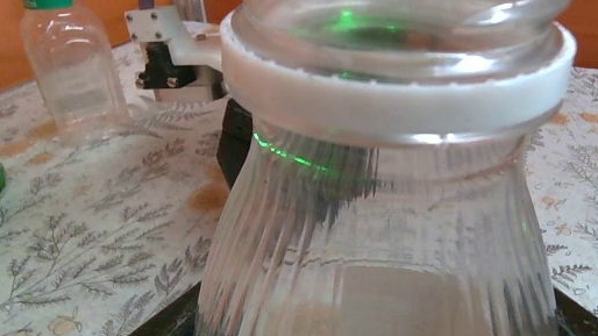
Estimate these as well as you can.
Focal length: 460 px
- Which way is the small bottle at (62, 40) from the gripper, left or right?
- Left
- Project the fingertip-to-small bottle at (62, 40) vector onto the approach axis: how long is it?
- Approx. 11.0 in
